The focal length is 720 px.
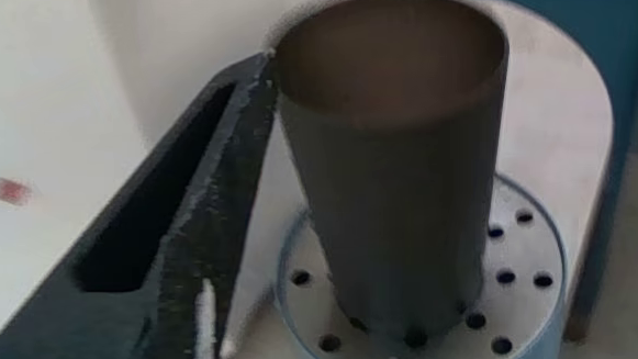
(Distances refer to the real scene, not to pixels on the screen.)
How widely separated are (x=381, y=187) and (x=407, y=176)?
10 mm

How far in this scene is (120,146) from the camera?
0.260 m

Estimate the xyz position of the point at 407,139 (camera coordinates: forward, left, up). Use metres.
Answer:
(0.230, -0.029, 0.013)

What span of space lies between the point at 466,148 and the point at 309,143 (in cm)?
5.3

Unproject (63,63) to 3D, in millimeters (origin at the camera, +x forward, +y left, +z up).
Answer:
(235, 78, 37)

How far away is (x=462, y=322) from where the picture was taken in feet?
1.001

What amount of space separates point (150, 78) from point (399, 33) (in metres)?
0.091

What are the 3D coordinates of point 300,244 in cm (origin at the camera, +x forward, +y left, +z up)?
(35.7, 0.8, -3.1)

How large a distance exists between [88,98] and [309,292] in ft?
0.459

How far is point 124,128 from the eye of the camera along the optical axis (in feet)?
0.839

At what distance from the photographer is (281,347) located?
14.53 inches

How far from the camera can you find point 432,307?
0.297 metres

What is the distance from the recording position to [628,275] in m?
1.144

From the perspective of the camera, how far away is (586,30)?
40.46 inches

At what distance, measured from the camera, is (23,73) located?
237 mm

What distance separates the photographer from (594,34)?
1.016 metres

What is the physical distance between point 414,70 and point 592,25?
86.8 cm

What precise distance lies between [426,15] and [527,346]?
13.9 centimetres
